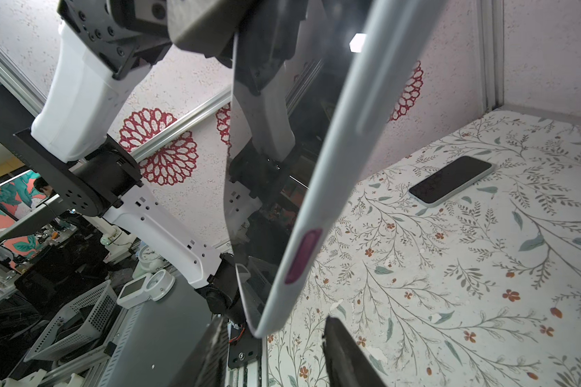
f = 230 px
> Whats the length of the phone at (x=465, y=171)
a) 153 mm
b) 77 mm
a)
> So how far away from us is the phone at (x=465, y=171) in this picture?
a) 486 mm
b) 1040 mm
a)
